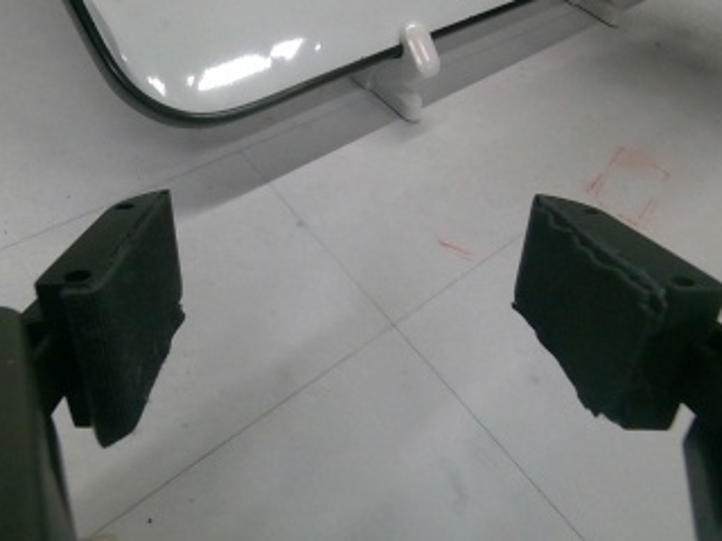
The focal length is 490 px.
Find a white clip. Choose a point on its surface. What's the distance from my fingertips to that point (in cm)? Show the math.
Where the fingertips would meet: at (342, 249), depth ≈ 10.8 cm
White clip: at (389, 80), depth ≈ 21.2 cm
Ahead = object depth − fingertip depth = 21.2 − 10.8 = 10.4 cm
Right of the fingertips ≈ 2.5 cm
Down from the fingertips ≈ -7.8 cm
Total distance = √(ahead² + right² + down²) = √(10.4² + 2.5² + (-7.8)²) = 13.2 cm
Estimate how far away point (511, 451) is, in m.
0.142
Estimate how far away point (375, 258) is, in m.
0.175
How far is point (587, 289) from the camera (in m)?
0.084
